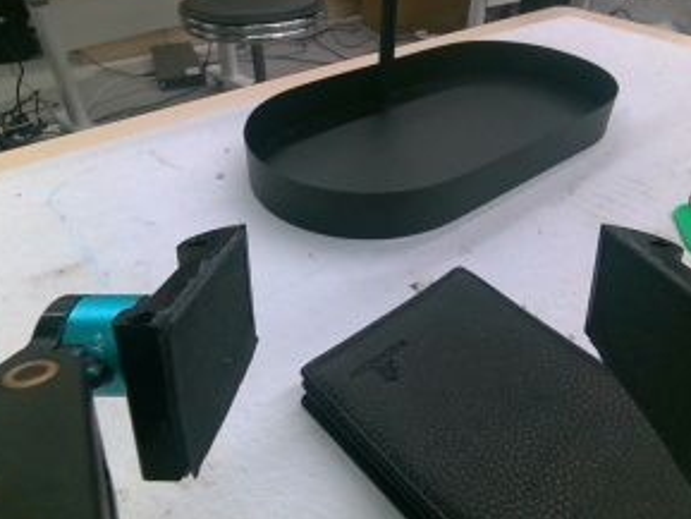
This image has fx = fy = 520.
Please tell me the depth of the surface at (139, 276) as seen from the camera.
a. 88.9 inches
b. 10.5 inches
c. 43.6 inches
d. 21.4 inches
b. 10.5 inches
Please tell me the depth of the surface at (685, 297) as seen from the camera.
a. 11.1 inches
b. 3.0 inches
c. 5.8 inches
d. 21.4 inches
b. 3.0 inches
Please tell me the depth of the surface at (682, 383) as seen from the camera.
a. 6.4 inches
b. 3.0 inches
b. 3.0 inches
